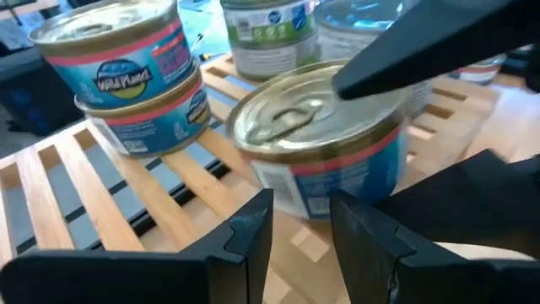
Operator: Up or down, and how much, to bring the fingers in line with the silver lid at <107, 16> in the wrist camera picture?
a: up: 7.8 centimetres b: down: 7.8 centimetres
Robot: a
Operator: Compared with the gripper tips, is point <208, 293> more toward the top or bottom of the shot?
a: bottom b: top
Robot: a
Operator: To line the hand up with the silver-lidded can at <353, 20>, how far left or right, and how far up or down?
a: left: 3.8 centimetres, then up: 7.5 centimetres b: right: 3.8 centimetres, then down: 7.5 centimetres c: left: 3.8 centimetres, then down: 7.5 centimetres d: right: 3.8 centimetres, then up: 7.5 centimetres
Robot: d
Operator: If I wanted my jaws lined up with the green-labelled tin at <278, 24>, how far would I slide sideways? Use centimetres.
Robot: Left: 0.6 centimetres
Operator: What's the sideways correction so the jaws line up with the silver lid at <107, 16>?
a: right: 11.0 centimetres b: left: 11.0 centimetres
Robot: b
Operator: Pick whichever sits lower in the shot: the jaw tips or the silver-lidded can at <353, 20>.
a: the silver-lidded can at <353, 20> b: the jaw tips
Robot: b
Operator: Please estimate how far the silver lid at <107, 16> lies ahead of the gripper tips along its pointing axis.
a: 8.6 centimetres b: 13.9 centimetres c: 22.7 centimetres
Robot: a
